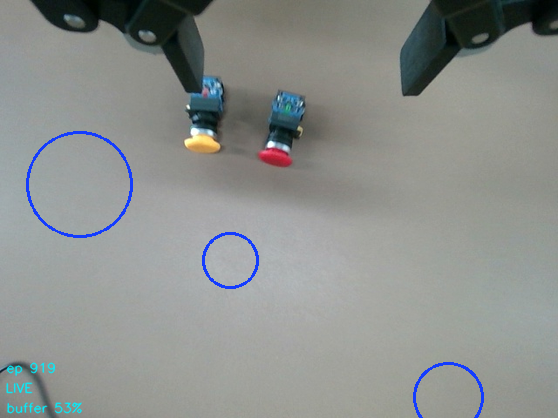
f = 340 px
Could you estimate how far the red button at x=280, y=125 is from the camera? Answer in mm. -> 370
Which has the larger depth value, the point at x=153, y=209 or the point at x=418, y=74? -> point at x=153, y=209
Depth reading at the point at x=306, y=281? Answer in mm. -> 382
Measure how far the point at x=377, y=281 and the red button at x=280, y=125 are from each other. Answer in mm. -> 207
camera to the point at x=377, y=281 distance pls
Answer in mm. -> 385
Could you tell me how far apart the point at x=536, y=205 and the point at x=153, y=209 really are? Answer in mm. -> 452
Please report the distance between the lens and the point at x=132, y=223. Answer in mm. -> 381
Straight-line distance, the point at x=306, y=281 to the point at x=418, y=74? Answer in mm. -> 286
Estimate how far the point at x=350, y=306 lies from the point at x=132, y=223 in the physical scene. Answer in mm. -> 264
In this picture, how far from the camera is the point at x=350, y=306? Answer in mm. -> 382
